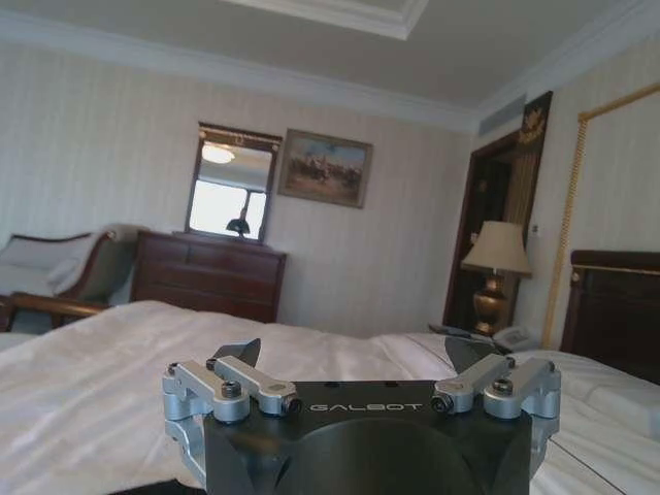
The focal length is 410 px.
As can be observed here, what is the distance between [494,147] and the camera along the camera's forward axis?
3309 mm

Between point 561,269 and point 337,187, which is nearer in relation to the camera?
point 561,269

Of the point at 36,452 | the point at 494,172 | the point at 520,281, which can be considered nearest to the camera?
the point at 36,452

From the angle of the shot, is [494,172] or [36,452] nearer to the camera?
[36,452]

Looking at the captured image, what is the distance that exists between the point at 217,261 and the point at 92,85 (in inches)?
75.10

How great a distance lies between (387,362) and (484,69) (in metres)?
2.538

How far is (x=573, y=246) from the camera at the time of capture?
2.208 meters

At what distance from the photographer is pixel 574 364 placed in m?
1.644

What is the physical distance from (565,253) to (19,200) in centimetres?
411.7

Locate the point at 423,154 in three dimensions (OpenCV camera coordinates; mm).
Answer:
(851, -916, 3776)

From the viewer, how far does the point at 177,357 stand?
42.82 inches

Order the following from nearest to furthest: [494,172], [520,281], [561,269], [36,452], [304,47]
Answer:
[36,452]
[561,269]
[520,281]
[304,47]
[494,172]

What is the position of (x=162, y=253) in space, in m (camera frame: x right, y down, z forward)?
(-1.295, 0.003, 3.106)

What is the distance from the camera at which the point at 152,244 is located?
3.100 m

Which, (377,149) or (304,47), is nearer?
(304,47)

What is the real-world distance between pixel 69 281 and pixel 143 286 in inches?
19.08

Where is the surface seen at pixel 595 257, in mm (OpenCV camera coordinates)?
(1271, 22, 1945)

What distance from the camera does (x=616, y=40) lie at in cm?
214.2

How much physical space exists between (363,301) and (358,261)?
37.4 centimetres

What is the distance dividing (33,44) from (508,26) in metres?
3.691

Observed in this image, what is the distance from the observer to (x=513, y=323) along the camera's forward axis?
8.714 feet

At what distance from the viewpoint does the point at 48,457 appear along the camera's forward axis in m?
0.587

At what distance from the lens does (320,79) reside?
3615 millimetres
